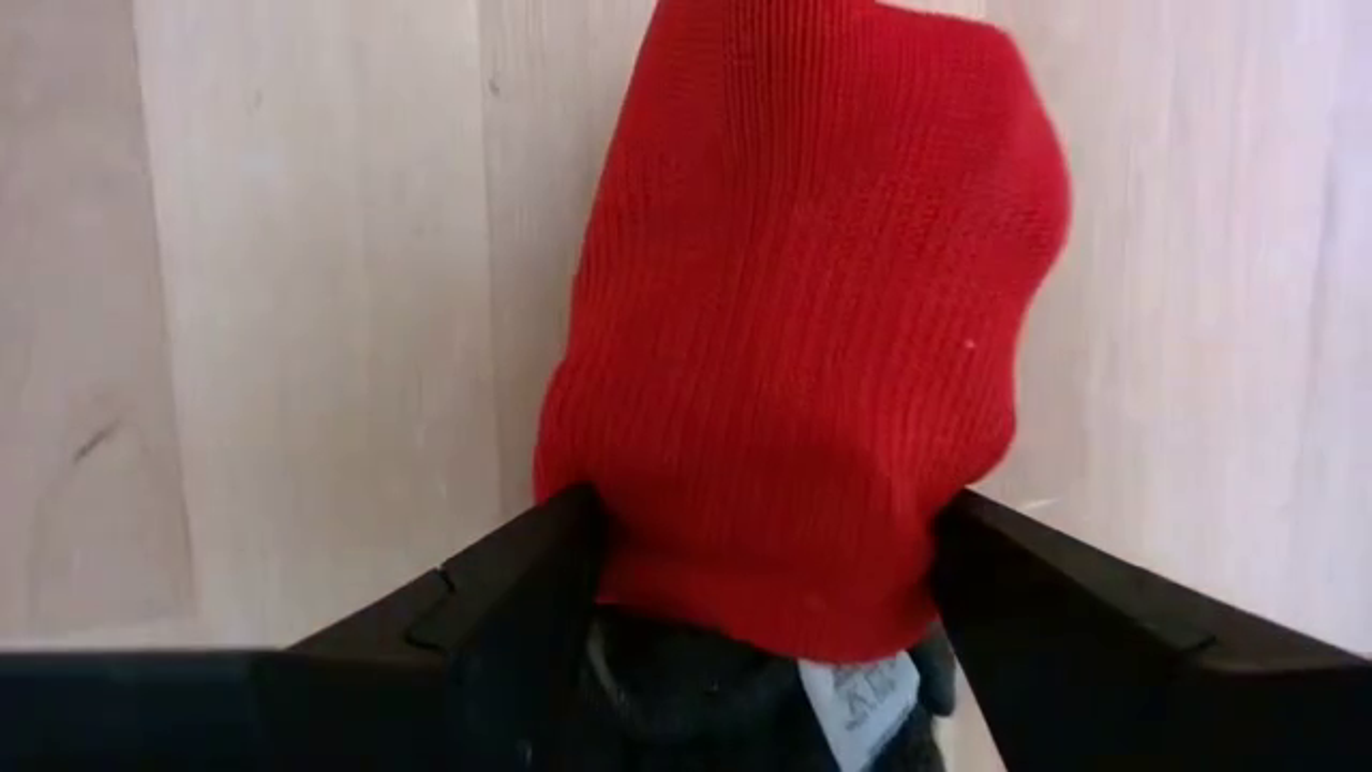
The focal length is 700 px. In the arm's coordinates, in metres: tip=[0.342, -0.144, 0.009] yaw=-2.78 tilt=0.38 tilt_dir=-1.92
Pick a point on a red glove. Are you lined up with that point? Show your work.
Red glove: pixel (804, 322)
Going straight down, the gripper lands at: (756, 508)
Error right in the picture ~ -0.003 m
Error up in the picture ~ 0.028 m
Picture right, in the arm's axes = (cos(yaw), sin(yaw)) = (cos(-2.78), sin(-2.78)) = (-0.935, -0.354)
Picture up, in the arm's axes = (-sin(yaw), cos(yaw)) = (0.354, -0.935)
Move = error right * picture right + error up * picture up = -0.003 * (-0.935, -0.354) + 0.028 * (0.354, -0.935) = (0.013, -0.025) m
Target = tip + move = (0.342, -0.144) + (0.013, -0.025) = (0.355, -0.169) m
Length of the move = sqrt(0.013**2 + (-0.025)**2) = 0.028 m
Lined up (within 0.02 m)? 0.028 >= 0.02, so no
